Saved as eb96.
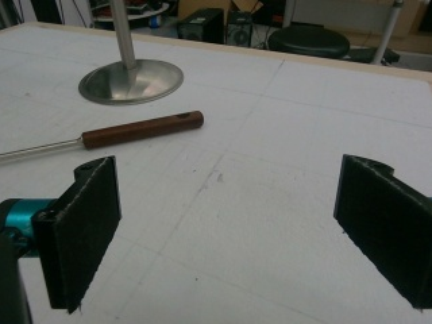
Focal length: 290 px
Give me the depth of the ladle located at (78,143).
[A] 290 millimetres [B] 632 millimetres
[A]
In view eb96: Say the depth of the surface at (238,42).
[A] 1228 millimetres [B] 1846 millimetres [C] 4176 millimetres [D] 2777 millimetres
[B]
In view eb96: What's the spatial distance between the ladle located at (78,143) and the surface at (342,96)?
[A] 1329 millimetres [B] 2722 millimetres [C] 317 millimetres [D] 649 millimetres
[C]
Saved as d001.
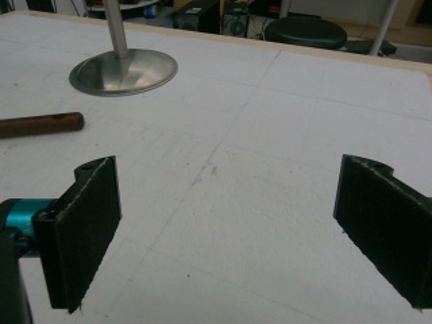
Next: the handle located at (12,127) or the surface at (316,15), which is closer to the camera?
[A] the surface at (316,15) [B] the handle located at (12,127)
[B]
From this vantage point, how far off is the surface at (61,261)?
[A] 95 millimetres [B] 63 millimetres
[B]
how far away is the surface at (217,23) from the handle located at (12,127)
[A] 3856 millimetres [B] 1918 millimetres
[B]
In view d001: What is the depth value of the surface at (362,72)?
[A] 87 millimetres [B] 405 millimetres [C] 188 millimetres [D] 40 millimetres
[B]
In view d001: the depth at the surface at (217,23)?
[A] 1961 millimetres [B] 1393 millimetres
[A]
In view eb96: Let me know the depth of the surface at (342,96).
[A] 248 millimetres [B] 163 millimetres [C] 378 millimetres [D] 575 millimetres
[C]
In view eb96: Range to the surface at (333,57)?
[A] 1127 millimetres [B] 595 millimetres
[A]
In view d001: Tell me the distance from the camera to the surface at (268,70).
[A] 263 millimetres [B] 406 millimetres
[B]
